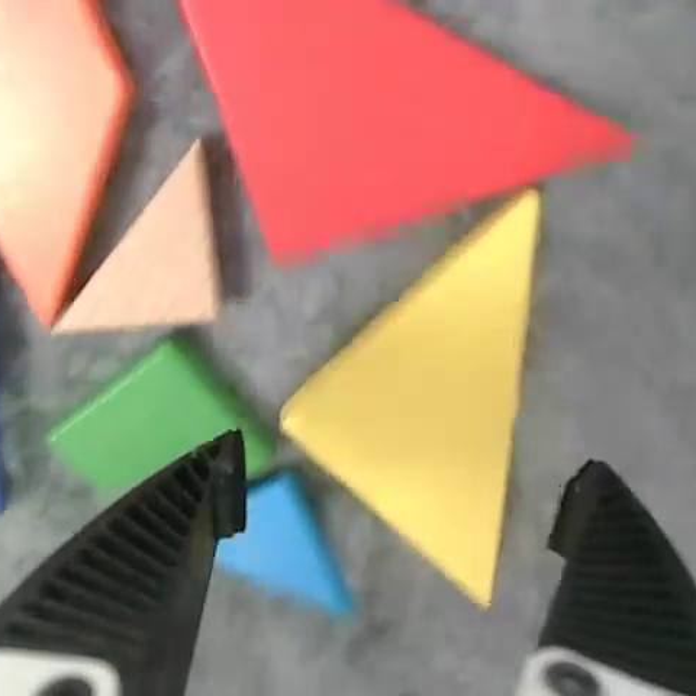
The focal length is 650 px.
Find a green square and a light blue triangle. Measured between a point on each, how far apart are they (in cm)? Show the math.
Green square: pixel (145, 421), depth ≈ 14.1 cm
Light blue triangle: pixel (284, 544), depth ≈ 15.1 cm
Gap in the image plane ≈ 4.2 cm
Depth gap = 15.1 − 14.1 = 1.0 cm
Total distance = √(gap in the image plane² + depth gap²) = √(4.2² + 1.0²) = 4.3 cm
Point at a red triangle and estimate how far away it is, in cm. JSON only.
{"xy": [369, 116], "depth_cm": 12.0}
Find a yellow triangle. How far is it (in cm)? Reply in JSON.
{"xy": [428, 377], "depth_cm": 14.0}
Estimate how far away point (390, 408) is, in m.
0.144
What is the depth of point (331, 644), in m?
0.174
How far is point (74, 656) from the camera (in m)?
0.077
